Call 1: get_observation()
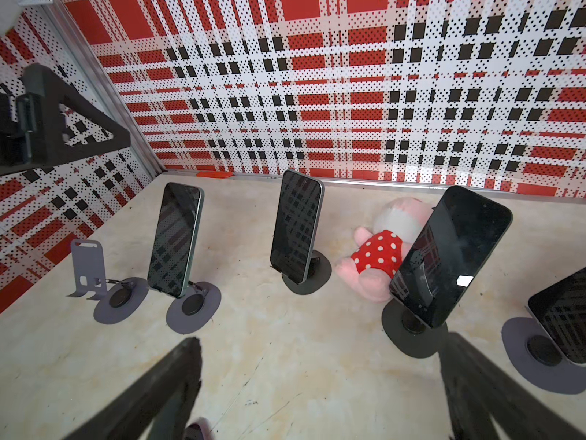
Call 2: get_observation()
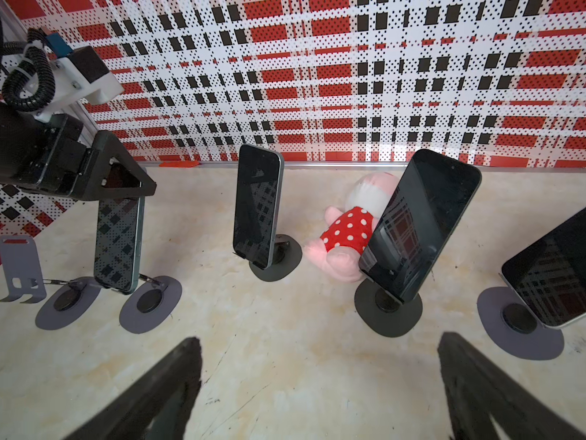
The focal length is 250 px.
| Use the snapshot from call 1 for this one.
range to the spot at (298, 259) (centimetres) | 35.6 |
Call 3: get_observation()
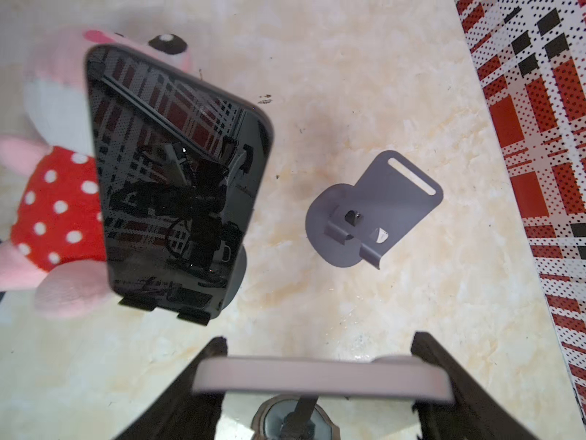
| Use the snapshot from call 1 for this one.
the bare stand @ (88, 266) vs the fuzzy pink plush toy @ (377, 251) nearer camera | fuzzy pink plush toy |
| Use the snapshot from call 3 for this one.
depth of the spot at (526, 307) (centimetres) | 29.6 |
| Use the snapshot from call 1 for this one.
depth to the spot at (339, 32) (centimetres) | 42.6 |
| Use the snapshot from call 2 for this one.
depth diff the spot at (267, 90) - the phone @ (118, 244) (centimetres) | 19.2 |
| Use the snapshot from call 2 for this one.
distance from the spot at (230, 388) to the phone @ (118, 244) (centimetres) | 21.6 |
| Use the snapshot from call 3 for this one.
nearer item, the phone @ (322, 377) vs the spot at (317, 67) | phone @ (322, 377) |
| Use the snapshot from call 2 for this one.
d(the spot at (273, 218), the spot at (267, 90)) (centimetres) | 33.8 |
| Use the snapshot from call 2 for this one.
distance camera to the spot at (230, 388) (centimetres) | 29.3 |
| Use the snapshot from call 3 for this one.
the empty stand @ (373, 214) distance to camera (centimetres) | 19.3 |
